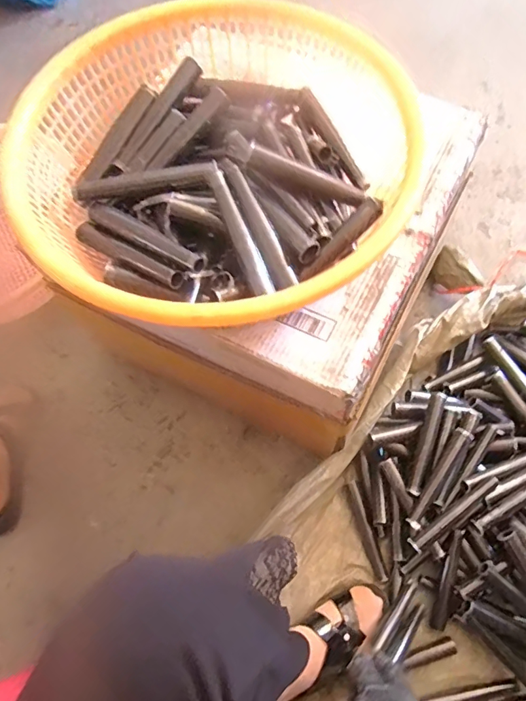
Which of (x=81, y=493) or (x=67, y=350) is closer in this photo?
(x=81, y=493)

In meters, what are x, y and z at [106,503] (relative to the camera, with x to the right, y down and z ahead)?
(-0.250, 0.250, 0.740)

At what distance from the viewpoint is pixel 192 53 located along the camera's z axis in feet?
1.943

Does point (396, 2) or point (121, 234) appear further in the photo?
point (396, 2)

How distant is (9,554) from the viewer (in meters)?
0.710

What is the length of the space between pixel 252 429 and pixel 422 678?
1.428 feet

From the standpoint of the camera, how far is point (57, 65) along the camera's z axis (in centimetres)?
52.2

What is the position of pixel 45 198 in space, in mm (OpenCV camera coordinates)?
(-219, -151, 496)

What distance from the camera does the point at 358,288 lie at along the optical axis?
53.2cm

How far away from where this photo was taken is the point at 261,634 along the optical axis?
28.1 centimetres

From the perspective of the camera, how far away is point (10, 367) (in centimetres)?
85.6

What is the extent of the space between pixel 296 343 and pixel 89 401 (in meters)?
0.465

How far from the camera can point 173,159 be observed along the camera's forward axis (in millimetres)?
534

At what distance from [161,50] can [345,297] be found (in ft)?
1.194

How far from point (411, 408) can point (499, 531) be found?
0.213m

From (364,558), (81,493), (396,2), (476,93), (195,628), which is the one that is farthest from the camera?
(396,2)

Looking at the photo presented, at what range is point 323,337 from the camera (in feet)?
1.681

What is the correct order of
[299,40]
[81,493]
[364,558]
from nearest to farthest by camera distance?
[299,40] → [364,558] → [81,493]

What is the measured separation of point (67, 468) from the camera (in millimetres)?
769

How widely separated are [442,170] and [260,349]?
0.332 m

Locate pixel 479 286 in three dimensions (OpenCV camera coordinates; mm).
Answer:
(375, -106, 794)

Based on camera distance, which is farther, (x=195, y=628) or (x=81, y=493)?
(x=81, y=493)

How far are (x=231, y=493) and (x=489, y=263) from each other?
636mm
